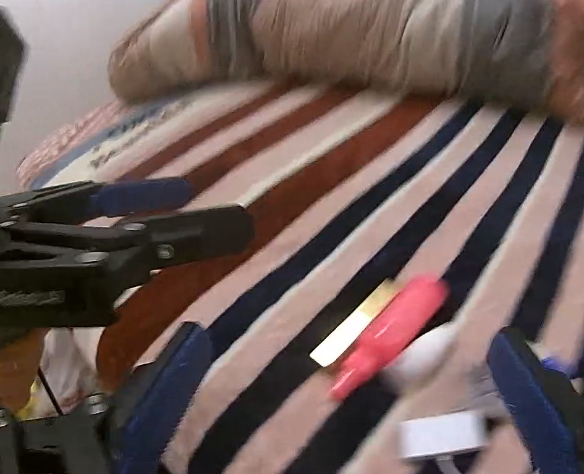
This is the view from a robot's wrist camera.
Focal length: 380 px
What is the direct line distance between the spot at pixel x=385, y=332 and the spot at pixel x=207, y=170, in m?
~0.383 metres
For this image, determine the depth of the spot at pixel x=86, y=31. In m, please.
~1.707 metres
Who's farther from the camera here, the spot at pixel x=545, y=73 or the spot at pixel x=145, y=205?
the spot at pixel x=545, y=73
